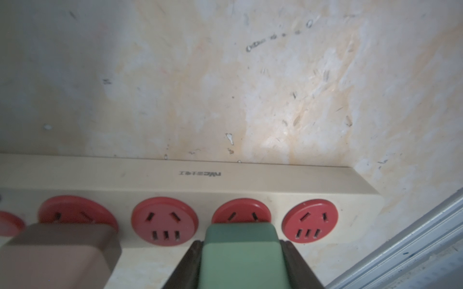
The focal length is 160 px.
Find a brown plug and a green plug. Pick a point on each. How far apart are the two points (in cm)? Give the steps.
Brown plug: pixel (57, 250), depth ~ 7.4 cm
Green plug: pixel (240, 257), depth ~ 7.5 cm
Offset across the image ~ 8.4 cm
Depth offset = 7.5 - 7.4 = 0.1 cm
Total distance = sqrt(offset across the image**2 + depth offset**2) = sqrt(8.4**2 + 0.1**2) = 8.4 cm
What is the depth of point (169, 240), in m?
0.098
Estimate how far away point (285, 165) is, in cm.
11.2
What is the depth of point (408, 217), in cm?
15.7
